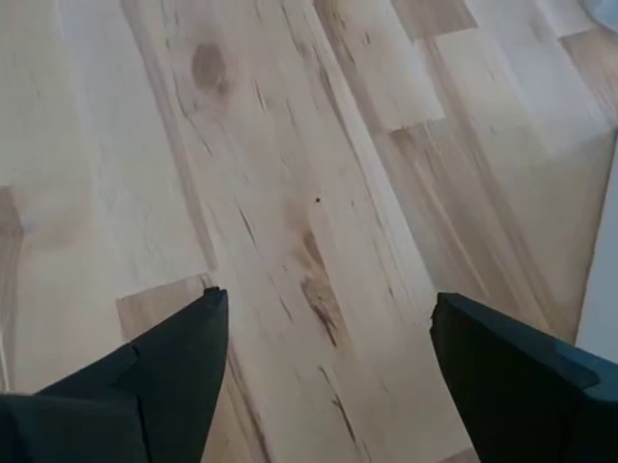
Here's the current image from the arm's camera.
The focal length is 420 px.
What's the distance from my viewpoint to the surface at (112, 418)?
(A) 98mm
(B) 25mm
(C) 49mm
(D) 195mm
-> (C) 49mm
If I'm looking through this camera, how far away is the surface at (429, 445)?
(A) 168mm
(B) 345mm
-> (A) 168mm
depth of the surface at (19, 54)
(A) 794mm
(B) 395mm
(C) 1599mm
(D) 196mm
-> (D) 196mm
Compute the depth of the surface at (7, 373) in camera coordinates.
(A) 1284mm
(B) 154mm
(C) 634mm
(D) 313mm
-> (B) 154mm
